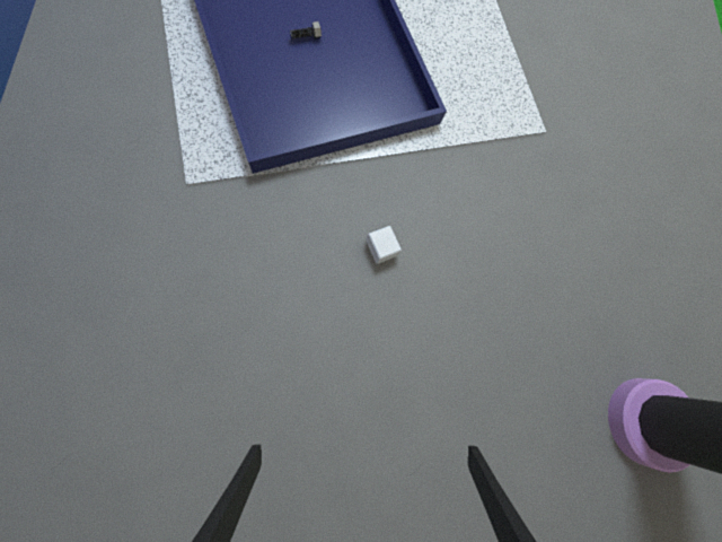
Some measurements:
Nearer to camera: the block near (382,244), or the tray near (317,76)? Answer in a sentence.
In this photo, of the block near (382,244) and the tray near (317,76), the one closer to the camera is the block.
Let me know the depth of the bolt near (307,32). Answer in a sentence.
The bolt near (307,32) lies at roughly 43.6cm from the camera.
What is the depth value of the surface at (231,241)? Answer in a sentence.
The z-distance from the camera to the surface at (231,241) is 38.0cm.
For this image, determine the depth of the surface at (522,273). Answer in a sentence.
The depth of the surface at (522,273) is 41.0cm.
What distance separates the surface at (626,19) from the camera? Answer in a sentence.
The surface at (626,19) appears at a camera distance of 52.9cm.
